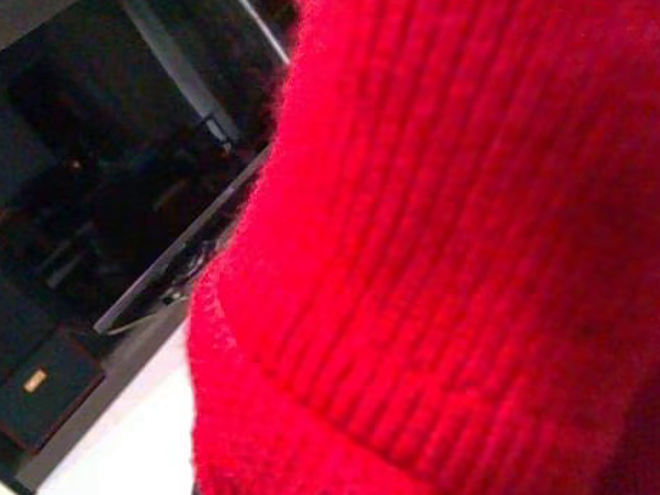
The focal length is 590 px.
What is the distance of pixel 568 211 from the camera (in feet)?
0.277

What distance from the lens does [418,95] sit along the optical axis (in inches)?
3.20

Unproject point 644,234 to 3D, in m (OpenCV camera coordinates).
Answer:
(0.046, -0.002, 0.089)

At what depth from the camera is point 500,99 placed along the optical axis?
0.081 meters

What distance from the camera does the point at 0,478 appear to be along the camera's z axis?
3.294 ft

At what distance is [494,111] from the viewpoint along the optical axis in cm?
8.1

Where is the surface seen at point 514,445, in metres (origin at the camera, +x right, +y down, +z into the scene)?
(0.025, 0.027, 0.081)

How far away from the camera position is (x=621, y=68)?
8.1 cm

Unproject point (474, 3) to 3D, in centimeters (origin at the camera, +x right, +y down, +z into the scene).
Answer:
(1.9, -3.2, 7.9)

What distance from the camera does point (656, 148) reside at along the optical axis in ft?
0.277

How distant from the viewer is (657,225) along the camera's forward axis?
8.9 centimetres

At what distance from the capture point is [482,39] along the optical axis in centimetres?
7.9
